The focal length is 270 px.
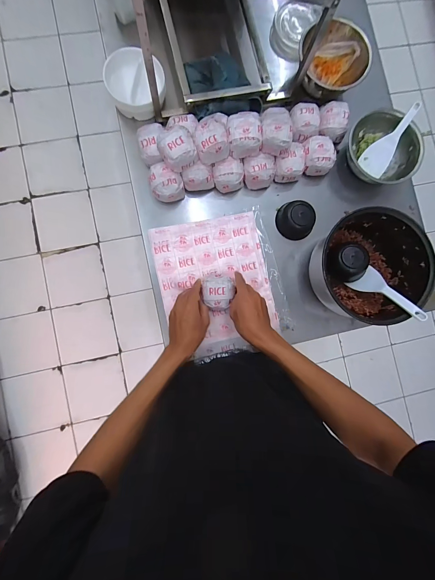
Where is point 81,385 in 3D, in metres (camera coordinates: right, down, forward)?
(-0.688, 0.479, 1.341)

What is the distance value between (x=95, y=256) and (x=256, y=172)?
108.4 cm

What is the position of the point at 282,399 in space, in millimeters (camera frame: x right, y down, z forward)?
(121, 202, 490)

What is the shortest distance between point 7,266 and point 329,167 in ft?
5.004

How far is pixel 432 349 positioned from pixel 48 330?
2108 mm

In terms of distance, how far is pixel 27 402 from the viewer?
130.0cm

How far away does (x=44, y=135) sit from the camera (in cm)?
140.0

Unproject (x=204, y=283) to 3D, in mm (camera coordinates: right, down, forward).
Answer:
(-27, -14, 577)

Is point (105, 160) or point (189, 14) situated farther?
point (105, 160)

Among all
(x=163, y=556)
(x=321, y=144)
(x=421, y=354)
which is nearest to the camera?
(x=163, y=556)

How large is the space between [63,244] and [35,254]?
0.447ft

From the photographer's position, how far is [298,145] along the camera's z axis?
613 millimetres

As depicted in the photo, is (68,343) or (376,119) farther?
(68,343)

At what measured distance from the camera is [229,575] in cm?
39.5

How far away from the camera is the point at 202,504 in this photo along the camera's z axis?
44.2 centimetres

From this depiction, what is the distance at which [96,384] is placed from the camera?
4.453 ft

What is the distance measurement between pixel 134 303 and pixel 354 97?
49.08 inches

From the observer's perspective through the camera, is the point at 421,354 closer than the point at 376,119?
No

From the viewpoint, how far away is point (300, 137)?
0.633 meters

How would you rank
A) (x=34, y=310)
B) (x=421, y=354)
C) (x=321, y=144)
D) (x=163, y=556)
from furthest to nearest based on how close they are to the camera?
(x=421, y=354) > (x=34, y=310) > (x=321, y=144) > (x=163, y=556)

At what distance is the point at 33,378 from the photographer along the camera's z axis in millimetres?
1310

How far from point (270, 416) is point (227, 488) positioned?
13.6 centimetres

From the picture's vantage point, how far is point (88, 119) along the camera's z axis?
1415mm
